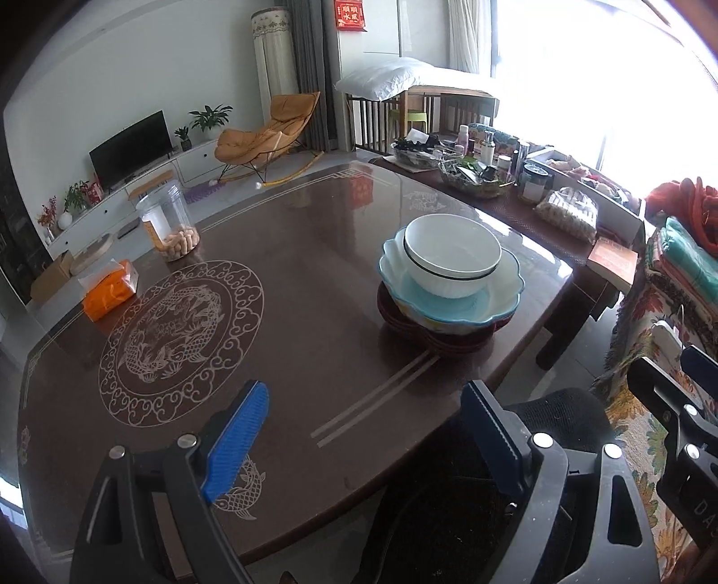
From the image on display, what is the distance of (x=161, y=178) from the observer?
181.8 centimetres

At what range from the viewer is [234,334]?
14.52 inches

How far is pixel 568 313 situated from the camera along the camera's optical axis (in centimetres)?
64.4

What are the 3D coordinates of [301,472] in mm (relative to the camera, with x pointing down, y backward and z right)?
(169, -245, -64)

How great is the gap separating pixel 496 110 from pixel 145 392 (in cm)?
344.0

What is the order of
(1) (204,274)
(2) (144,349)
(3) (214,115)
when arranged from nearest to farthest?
1. (2) (144,349)
2. (1) (204,274)
3. (3) (214,115)

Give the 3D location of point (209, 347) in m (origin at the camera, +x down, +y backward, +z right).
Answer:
(0.056, -0.354, -0.222)

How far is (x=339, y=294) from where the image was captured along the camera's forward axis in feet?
1.345

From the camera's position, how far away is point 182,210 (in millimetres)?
477

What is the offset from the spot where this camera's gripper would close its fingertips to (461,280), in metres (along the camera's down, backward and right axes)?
(-0.064, -0.135, 0.099)

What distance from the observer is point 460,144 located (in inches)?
37.24

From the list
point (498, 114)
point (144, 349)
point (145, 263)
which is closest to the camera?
point (144, 349)

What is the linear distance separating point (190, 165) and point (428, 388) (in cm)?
288.9

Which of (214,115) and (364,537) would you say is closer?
(364,537)

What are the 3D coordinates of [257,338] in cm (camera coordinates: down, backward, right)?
(4.1, -36.2, -14.6)

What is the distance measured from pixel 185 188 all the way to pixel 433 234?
9.247 ft

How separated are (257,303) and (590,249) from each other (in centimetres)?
83.4

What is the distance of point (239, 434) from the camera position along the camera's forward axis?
0.084m

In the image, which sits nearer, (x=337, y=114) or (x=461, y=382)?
(x=461, y=382)

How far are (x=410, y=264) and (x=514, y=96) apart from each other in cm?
319.7

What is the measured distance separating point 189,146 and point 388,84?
6.632 feet

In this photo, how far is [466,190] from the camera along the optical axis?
730mm

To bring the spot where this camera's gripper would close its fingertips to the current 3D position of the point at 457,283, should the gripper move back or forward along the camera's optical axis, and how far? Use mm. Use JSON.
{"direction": "forward", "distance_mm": 139}

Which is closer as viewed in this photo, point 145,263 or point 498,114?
point 145,263

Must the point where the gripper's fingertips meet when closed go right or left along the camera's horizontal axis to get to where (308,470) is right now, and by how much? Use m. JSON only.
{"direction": "left", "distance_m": 0.056}

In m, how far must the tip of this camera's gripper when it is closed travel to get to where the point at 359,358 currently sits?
0.207

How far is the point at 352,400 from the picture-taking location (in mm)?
299
